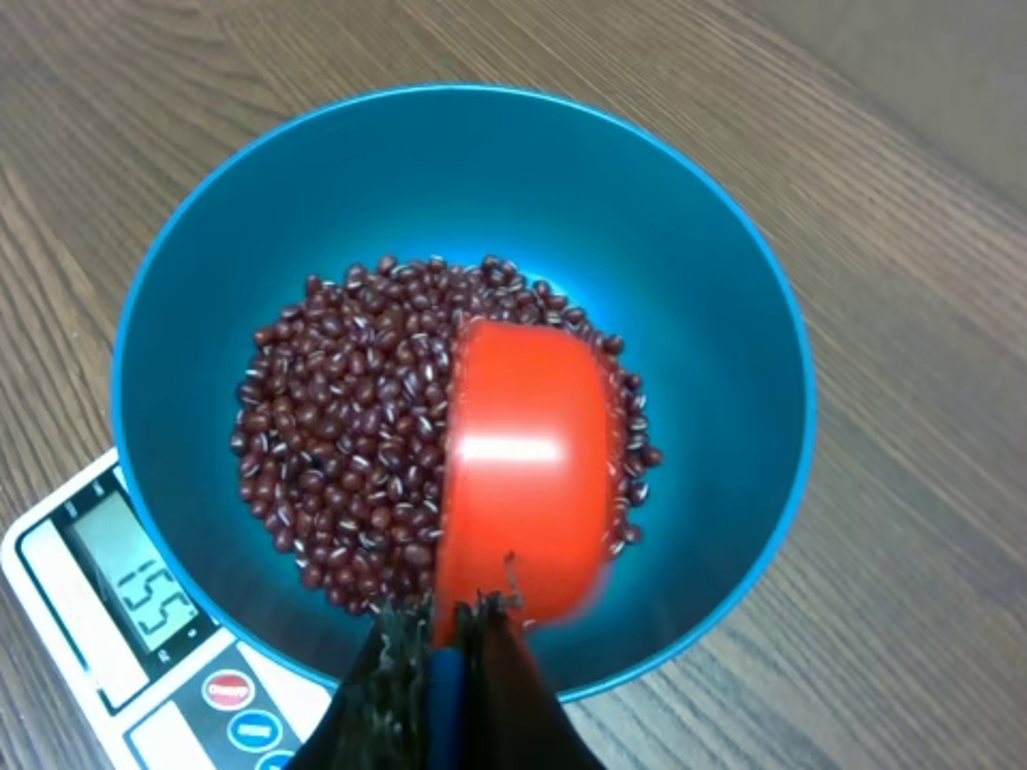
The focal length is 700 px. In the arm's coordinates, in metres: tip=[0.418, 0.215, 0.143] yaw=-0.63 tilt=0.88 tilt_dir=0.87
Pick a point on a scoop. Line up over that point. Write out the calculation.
Scoop: at (533, 445)
Spot straight below the gripper: (425, 681)
Offset right in the image ~ 0.014 m
Offset up in the image ~ 0.032 m
Image right, in the arm's axes = (cos(yaw), sin(yaw)) = (cos(-0.63), sin(-0.63)) = (0.808, -0.589)
Image up, in the arm's axes = (-sin(yaw), cos(yaw)) = (0.589, 0.808)
Move = offset right * image right + offset up * image up = 0.014 * (0.808, -0.589) + 0.032 * (0.589, 0.808) = (0.030, 0.018) m
Target = tip + move = (0.418, 0.215) + (0.030, 0.018) = (0.448, 0.233) m
Length of the move = sqrt(0.030**2 + 0.018**2) = 0.035 m
Already lined up (within 0.02 m)? 0.035 >= 0.02, so no
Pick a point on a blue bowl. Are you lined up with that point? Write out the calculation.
Blue bowl: at (461, 172)
Spot straight below the gripper: (425, 681)
Offset right in the image ~ 0.004 m
Offset up in the image ~ 0.147 m
Image right, in the arm's axes = (cos(yaw), sin(yaw)) = (cos(-0.63), sin(-0.63)) = (0.808, -0.589)
Image up, in the arm's axes = (-sin(yaw), cos(yaw)) = (0.589, 0.808)
Move = offset right * image right + offset up * image up = 0.004 * (0.808, -0.589) + 0.147 * (0.589, 0.808) = (0.090, 0.116) m
Target = tip + move = (0.418, 0.215) + (0.090, 0.116) = (0.508, 0.331) m
Length of the move = sqrt(0.090**2 + 0.116**2) = 0.147 m
Lined up (within 0.02 m)? 0.147 >= 0.02, so no
